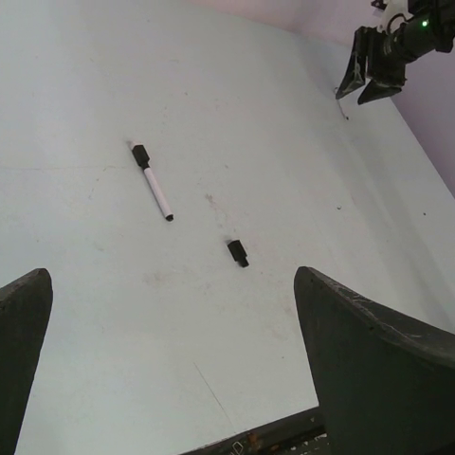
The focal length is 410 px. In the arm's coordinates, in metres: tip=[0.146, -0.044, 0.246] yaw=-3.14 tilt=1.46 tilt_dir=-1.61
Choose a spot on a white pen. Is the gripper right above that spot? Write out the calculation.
White pen: pixel (139, 152)
Going straight down, the gripper lands at: (55, 394)
Offset right in the picture ≈ 0.053 m
Offset up in the picture ≈ 0.281 m
Picture right, in the arm's axes = (cos(yaw), sin(yaw)) = (cos(-3.14), sin(-3.14)) = (-1.000, -0.002)
Picture up, in the arm's axes = (-sin(yaw), cos(yaw)) = (0.002, -1.000)
Move = offset right · picture right + offset up · picture up = 0.053 · (-1.000, -0.002) + 0.281 · (0.002, -1.000) = (-0.052, -0.281) m
Goal = tip + move = (0.146, -0.044) + (-0.052, -0.281) = (0.094, -0.325) m
Length of the move = √((-0.052)² + (-0.281)²) = 0.286 m
Lined up (within 0.02 m)? 0.286 ≥ 0.02, so no
